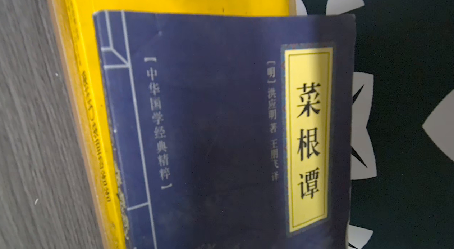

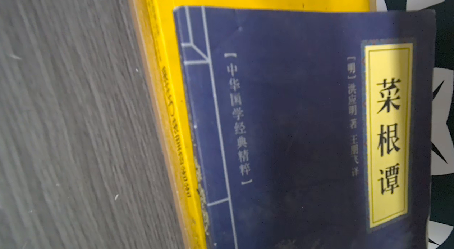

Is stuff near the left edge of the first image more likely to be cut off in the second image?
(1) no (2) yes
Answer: (1)
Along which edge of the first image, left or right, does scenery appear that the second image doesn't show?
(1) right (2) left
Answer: (1)
